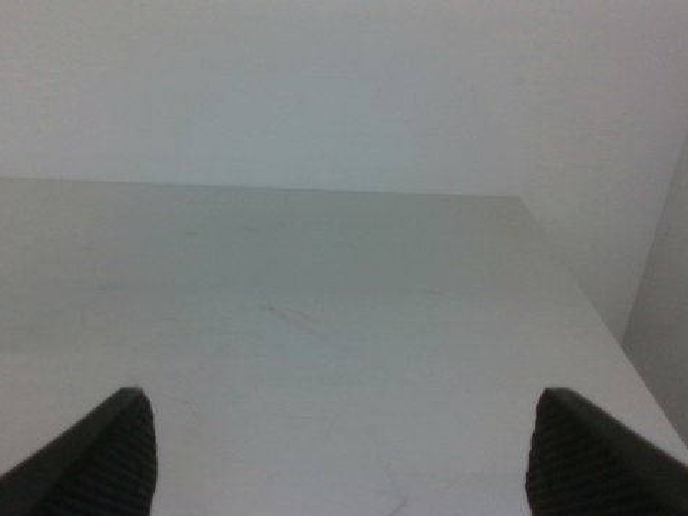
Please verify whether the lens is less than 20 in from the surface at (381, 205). no
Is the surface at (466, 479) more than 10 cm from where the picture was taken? yes
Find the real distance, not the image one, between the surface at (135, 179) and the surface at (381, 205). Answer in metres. about 0.250 m
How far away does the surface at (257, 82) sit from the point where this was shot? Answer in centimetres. about 60.8 cm
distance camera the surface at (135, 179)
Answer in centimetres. about 64.8 cm
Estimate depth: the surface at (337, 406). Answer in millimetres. about 373 mm
